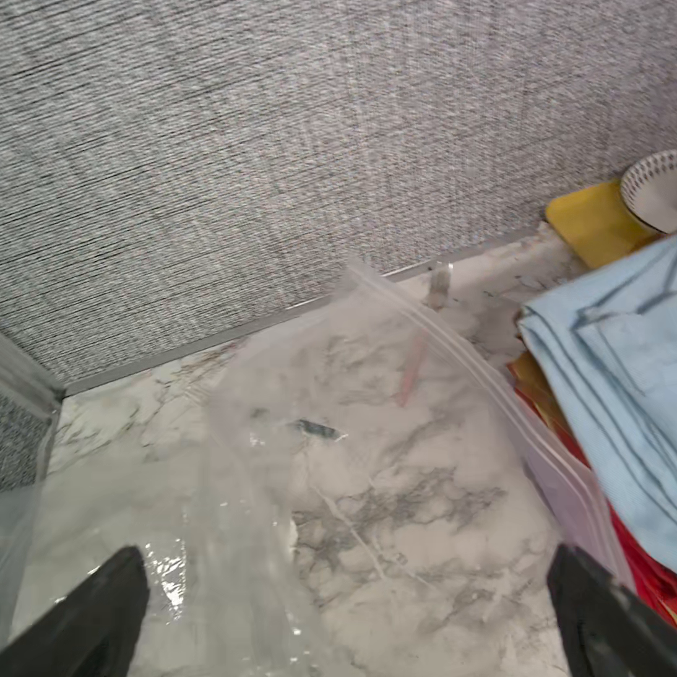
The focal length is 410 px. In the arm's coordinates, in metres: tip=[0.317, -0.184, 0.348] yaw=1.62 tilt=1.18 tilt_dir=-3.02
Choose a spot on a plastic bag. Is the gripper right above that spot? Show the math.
Plastic bag: pixel (376, 517)
Going straight down, the gripper lands at: (409, 665)
Gap right in the image ≈ -0.020 m
Gap up in the image ≈ 0.114 m
Image right, in the arm's axes = (cos(yaw), sin(yaw)) = (cos(1.62), sin(1.62)) = (-0.049, 0.999)
Image up, in the arm's axes = (-sin(yaw), cos(yaw)) = (-0.999, -0.049)
Move = gap right × image right + gap up × image up = -0.020 × (-0.049, 0.999) + 0.114 × (-0.999, -0.049) = (-0.113, -0.026) m
Target = tip + move = (0.317, -0.184) + (-0.113, -0.026) = (0.204, -0.210) m
Distance to move = √((-0.113)² + (-0.026)²) = 0.116 m
Lined up (within 0.02 m)? 0.116 ≥ 0.02, so no
